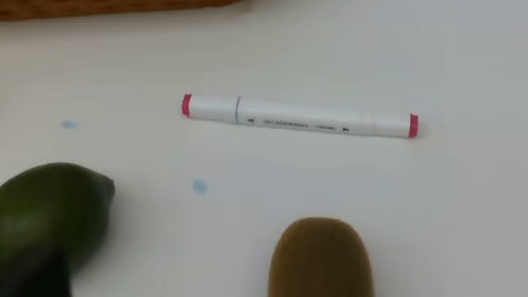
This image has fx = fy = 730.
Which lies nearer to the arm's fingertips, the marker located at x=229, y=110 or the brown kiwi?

brown kiwi

